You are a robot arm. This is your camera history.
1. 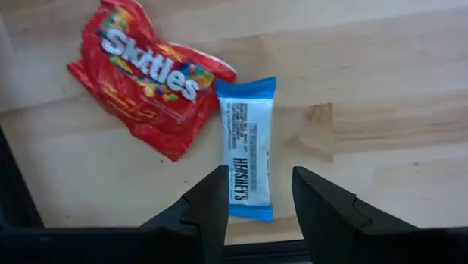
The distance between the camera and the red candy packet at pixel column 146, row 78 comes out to 134 millimeters.
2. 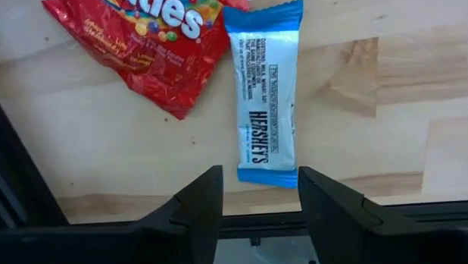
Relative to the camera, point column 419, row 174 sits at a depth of 134 millimeters.
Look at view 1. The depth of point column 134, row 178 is 170 millimeters.
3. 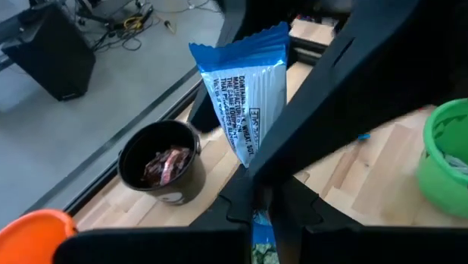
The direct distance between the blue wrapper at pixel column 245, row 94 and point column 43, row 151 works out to 2359 millimeters.
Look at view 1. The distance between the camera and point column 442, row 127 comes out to 145 millimeters.
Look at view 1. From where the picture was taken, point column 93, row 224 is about 185 millimeters away.
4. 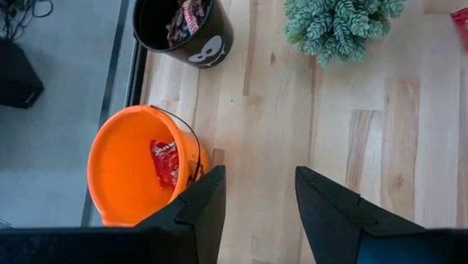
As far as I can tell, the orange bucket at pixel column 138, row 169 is 417 millimeters from the camera.
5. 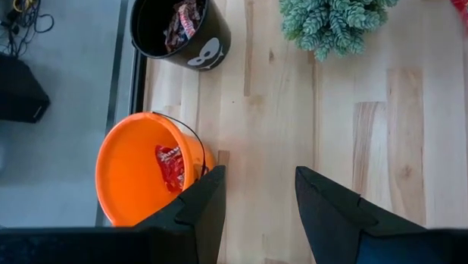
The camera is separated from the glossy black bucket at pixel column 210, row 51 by 405 millimeters.
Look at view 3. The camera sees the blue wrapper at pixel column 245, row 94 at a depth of 82 millimeters.
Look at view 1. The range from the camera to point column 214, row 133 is 155 millimeters.
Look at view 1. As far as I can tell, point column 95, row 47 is 131 millimeters from the camera.
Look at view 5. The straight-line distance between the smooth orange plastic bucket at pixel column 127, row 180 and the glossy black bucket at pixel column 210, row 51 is 249 millimeters.
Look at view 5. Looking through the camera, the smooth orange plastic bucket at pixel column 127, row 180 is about 395 millimeters away.
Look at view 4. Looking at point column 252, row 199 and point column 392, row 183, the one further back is point column 252, row 199.
